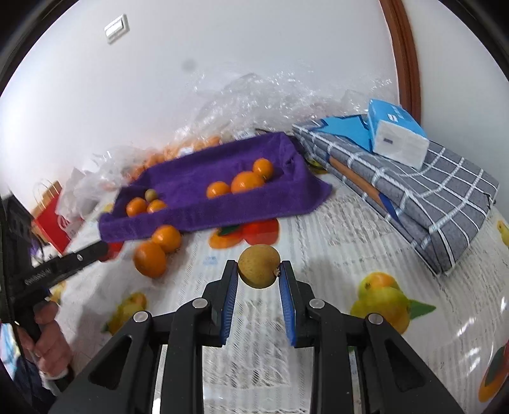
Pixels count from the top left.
- Ignore everything else; how wide is the small tan fruit located at [258, 262]? Answer in centimeters.
- approximately 2.5cm
